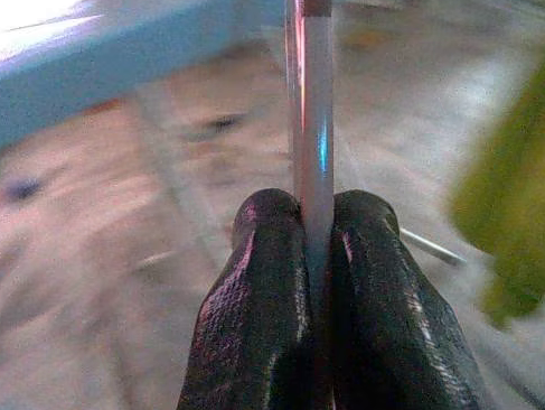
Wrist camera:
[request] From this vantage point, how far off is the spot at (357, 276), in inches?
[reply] 2.7 in
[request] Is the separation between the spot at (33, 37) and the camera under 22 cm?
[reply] no
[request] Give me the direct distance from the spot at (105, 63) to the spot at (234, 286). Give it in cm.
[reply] 28.5 cm
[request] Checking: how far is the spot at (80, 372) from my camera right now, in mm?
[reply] 970 mm
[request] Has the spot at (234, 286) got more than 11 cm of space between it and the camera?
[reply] no
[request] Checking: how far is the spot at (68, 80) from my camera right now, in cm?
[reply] 29.9 cm
